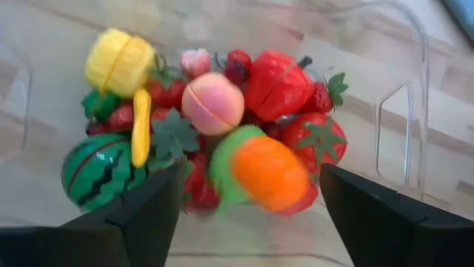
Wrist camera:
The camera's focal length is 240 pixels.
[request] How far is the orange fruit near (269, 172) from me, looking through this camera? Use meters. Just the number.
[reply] 0.18
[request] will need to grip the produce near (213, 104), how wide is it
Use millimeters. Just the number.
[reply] 47
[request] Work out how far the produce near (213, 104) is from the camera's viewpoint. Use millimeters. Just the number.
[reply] 198
